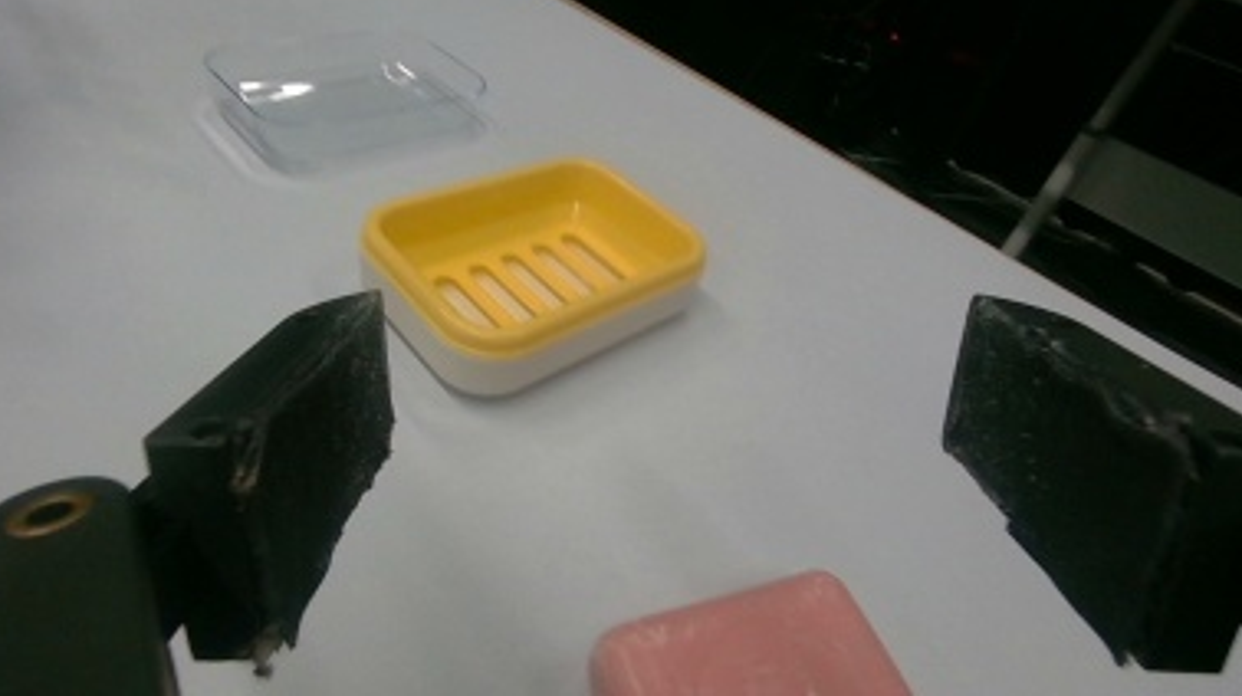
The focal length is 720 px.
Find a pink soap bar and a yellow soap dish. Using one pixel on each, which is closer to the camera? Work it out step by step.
Pink soap bar: at (780, 638), depth ≈ 18.4 cm
Yellow soap dish: at (527, 261), depth ≈ 32.0 cm
Comparison: 18.4 < 32.0
Closer: pink soap bar
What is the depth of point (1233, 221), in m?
1.41
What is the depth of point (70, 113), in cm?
35.6
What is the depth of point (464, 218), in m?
0.31
